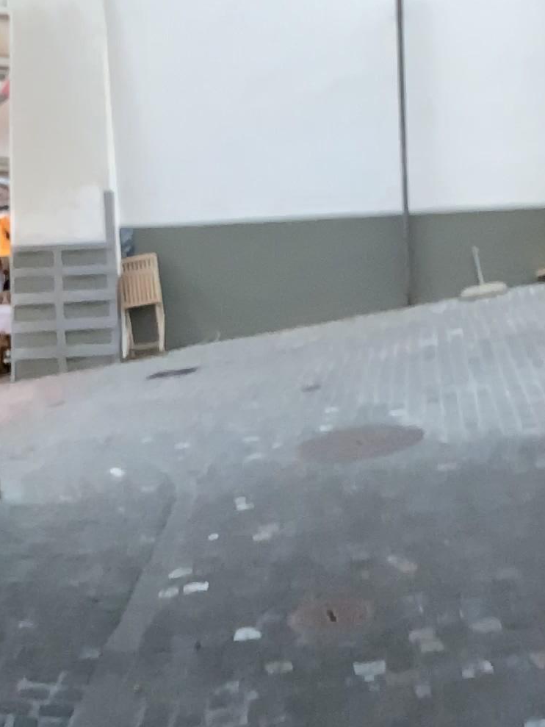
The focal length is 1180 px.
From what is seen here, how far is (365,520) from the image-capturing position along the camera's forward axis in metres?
4.95

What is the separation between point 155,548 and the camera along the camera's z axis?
4.88 meters

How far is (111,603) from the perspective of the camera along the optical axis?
432cm

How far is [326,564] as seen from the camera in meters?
4.52
